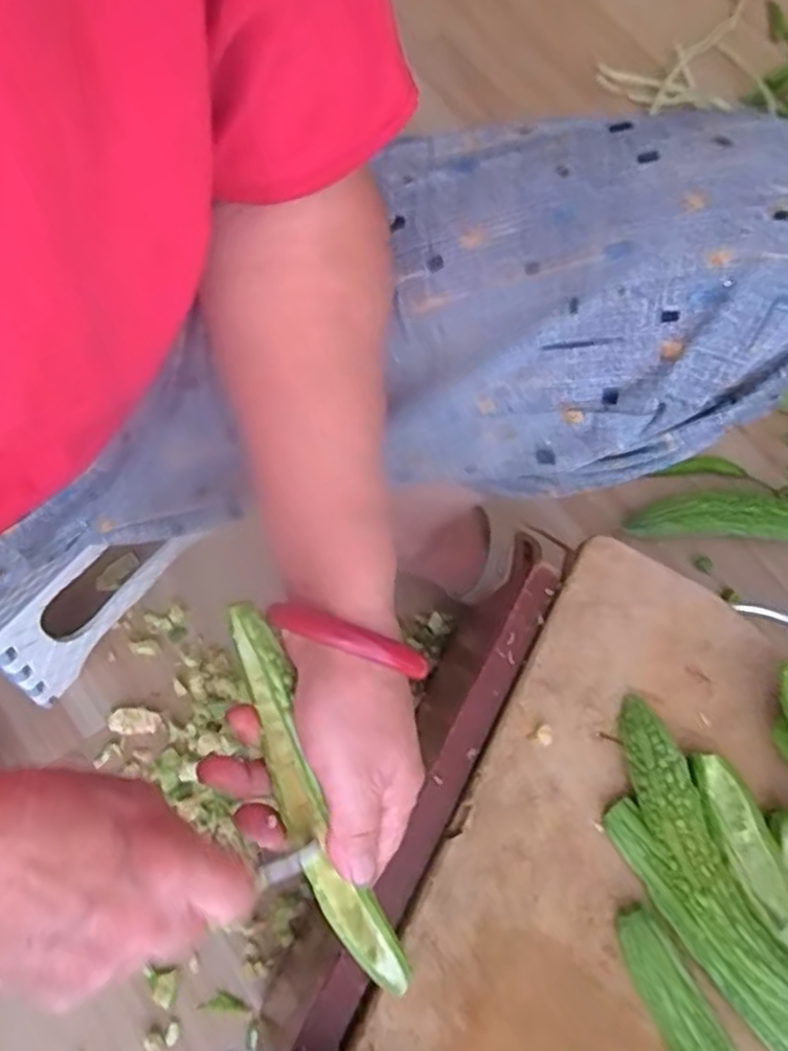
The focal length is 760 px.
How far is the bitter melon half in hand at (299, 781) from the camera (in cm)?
33.3
